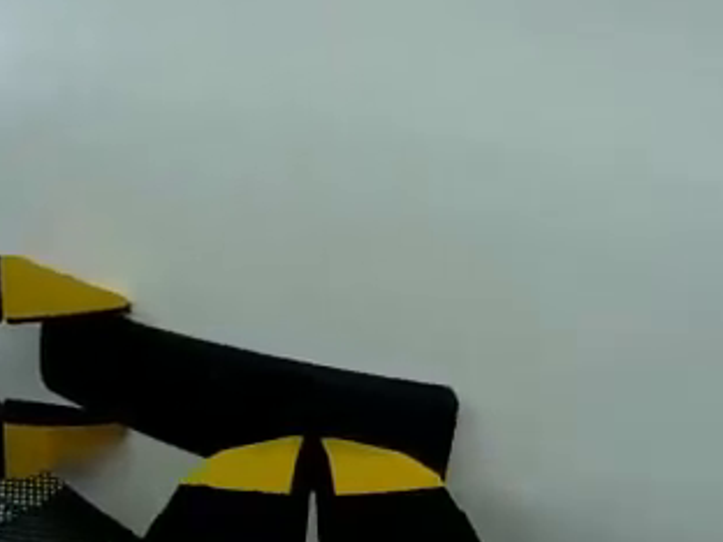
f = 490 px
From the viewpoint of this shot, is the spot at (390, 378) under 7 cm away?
no
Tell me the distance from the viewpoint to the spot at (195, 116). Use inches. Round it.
about 6 in
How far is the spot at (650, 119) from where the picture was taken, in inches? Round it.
about 5 in
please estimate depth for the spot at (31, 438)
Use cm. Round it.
about 13 cm
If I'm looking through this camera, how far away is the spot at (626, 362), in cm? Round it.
about 12 cm
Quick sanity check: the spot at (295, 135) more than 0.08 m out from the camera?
yes
